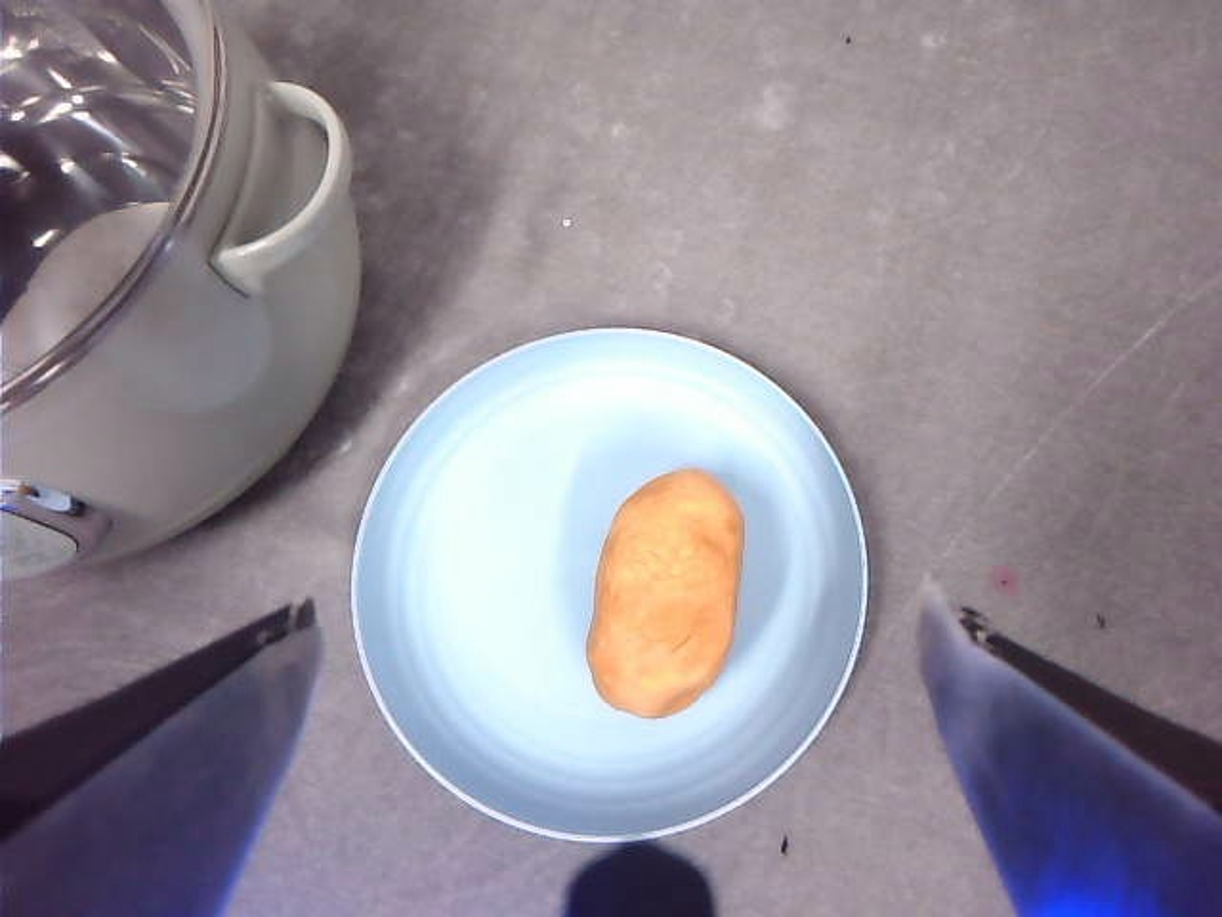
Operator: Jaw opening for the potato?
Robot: about 5.0 cm
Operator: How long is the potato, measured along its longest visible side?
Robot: about 8.7 cm
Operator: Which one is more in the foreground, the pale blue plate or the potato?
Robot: the potato
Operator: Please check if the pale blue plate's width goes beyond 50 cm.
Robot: no
